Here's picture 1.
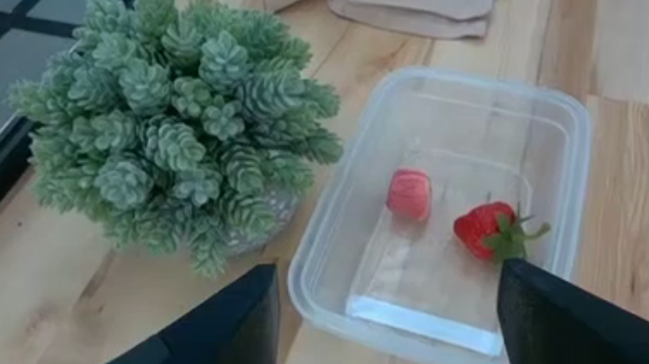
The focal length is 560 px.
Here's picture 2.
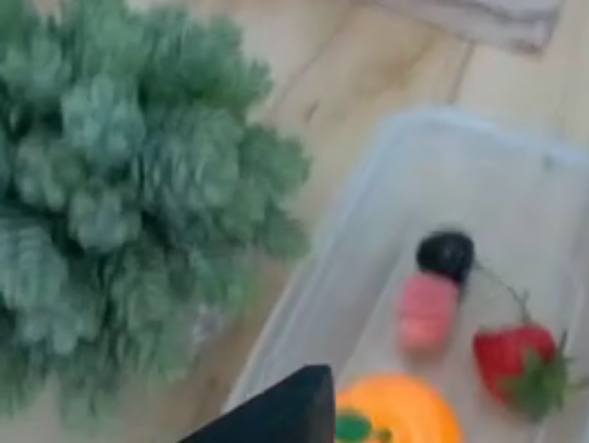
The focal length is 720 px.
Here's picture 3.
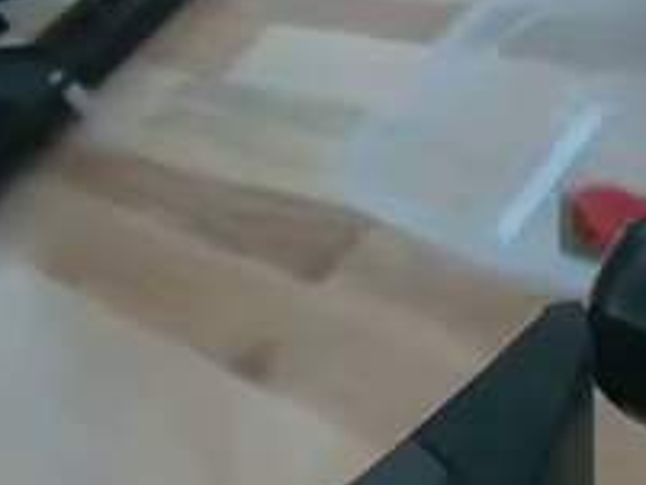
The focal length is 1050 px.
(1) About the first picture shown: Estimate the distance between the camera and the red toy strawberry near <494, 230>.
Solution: 29.4 centimeters.
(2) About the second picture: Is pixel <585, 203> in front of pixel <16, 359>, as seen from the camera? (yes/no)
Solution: No.
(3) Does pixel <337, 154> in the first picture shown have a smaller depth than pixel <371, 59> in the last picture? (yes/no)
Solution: Yes.
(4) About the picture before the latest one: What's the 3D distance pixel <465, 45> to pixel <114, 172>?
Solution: 23.4 centimeters.
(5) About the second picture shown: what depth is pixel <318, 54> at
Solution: 38.8 centimeters.
